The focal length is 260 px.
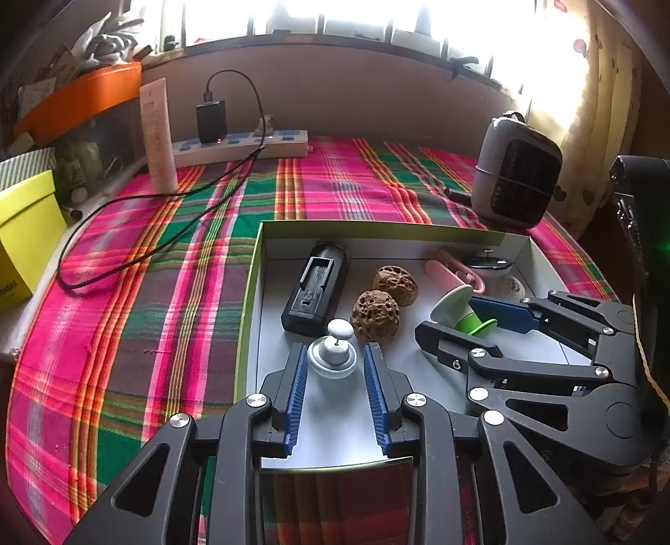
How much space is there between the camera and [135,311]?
147 millimetres

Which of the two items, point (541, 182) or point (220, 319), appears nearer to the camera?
point (220, 319)

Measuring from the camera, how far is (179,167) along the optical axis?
12.49 inches

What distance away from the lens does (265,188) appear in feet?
0.878

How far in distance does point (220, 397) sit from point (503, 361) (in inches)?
5.42

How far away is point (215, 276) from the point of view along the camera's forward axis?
0.176m

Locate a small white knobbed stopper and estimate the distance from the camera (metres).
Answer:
[334,353], 0.122 metres

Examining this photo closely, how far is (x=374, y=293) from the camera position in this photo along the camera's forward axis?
0.141m

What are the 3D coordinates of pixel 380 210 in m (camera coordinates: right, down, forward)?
(0.047, -0.075, 0.252)

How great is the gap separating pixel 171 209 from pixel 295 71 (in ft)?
1.206

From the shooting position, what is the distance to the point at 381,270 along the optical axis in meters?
0.164

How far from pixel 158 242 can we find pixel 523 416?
27.5 cm

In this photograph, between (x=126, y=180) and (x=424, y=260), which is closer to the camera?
(x=424, y=260)

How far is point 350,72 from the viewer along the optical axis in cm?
38.1

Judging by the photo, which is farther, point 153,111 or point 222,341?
point 153,111

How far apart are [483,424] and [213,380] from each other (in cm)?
13.0

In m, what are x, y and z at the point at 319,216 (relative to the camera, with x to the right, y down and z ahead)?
(-0.014, -0.063, 0.234)

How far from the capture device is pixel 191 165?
320 millimetres
